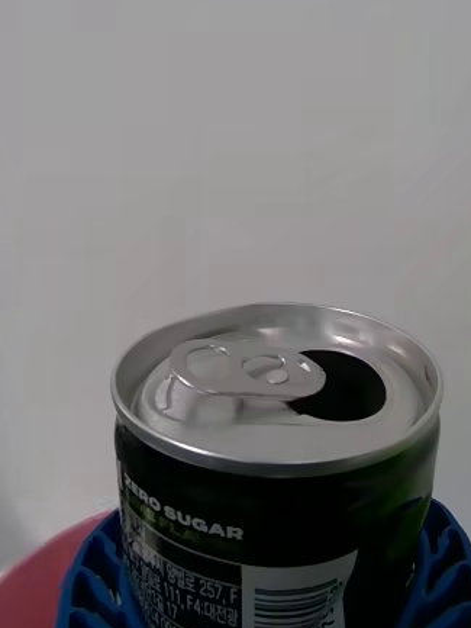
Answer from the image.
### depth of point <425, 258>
0.235 meters

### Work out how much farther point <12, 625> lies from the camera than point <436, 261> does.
0.119 meters

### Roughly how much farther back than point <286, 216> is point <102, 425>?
0.216 meters

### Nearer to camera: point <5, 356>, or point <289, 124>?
Point <289, 124>

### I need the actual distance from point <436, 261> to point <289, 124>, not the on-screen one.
0.096 meters

